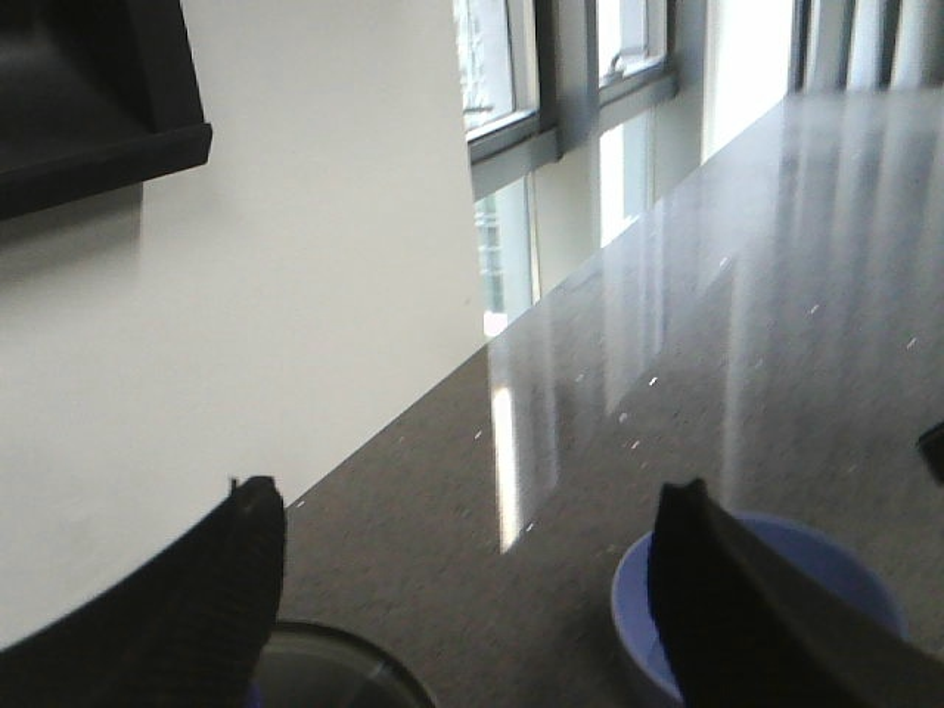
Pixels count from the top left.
Along the gripper's pointing direction, the bowl located at (804, 546) lies ahead of the fingertips by 26.9 cm.
In the gripper's frame, the bowl located at (804, 546) sits relative to its pointing line, up or down, at 21.0 cm down.
The left/right gap between the gripper fingers and the bowl located at (804, 546) measures 20.5 cm to the right.
